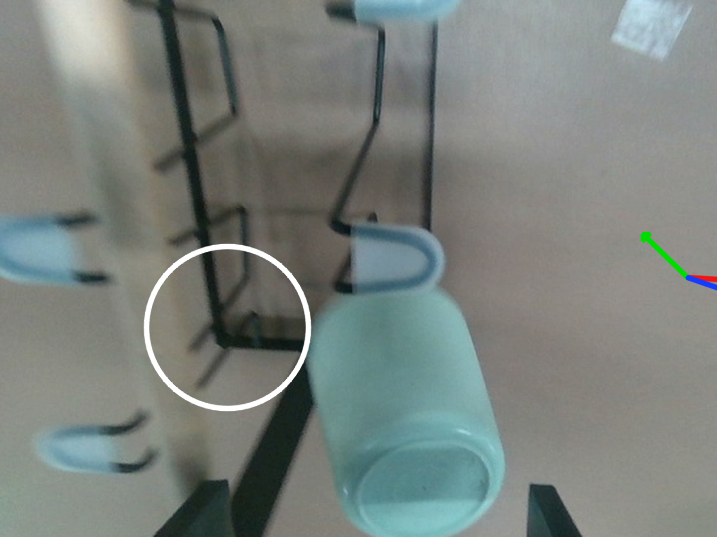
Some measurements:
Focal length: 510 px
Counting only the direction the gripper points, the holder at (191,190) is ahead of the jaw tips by 0.133 metres.
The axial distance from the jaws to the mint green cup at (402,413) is 0.009 metres.
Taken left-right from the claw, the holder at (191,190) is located 0.113 metres left.
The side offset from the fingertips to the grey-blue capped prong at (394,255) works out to 0.005 metres right.
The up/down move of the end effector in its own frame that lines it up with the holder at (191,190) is 0.112 metres up.
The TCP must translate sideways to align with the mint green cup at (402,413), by 0.006 metres right.
